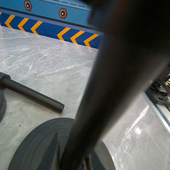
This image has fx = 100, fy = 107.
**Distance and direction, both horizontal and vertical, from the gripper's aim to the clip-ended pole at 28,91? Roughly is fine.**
71 millimeters left and 4 millimeters up, then it's aligned.

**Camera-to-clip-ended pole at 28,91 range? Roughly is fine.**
It's 160 millimeters away.

